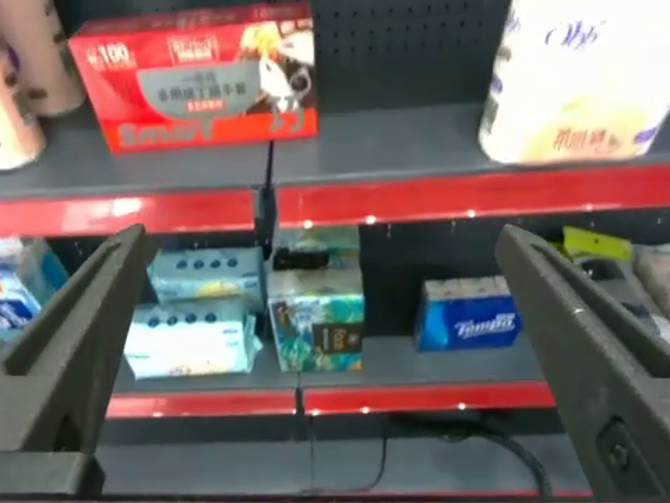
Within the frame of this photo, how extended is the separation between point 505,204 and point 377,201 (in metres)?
0.126

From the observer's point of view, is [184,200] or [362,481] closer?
[184,200]

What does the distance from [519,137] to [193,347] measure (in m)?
0.523

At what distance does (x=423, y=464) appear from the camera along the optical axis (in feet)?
3.395

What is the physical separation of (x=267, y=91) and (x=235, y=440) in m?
0.864

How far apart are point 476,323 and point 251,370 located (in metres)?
0.364

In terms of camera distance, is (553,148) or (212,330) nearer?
(553,148)

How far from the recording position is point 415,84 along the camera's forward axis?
1.966ft

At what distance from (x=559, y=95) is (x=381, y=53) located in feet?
1.008

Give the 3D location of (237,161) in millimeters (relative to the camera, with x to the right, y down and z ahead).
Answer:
(-103, -96, 483)

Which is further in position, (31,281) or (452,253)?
(452,253)

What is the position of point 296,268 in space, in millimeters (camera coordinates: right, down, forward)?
(-54, 26, 655)

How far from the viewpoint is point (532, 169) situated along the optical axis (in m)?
0.459

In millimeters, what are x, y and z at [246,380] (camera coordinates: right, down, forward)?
(-142, 209, 724)

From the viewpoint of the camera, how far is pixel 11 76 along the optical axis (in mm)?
461

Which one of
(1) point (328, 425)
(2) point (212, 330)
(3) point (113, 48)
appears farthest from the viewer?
(1) point (328, 425)

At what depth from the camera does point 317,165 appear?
469 mm

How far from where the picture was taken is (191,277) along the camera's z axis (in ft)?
2.482

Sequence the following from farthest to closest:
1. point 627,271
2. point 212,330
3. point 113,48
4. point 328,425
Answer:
point 328,425
point 627,271
point 212,330
point 113,48

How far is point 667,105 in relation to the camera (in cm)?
43.4

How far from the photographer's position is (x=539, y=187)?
0.461 meters

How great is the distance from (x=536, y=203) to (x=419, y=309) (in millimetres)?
319

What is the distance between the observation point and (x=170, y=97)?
46.6 centimetres
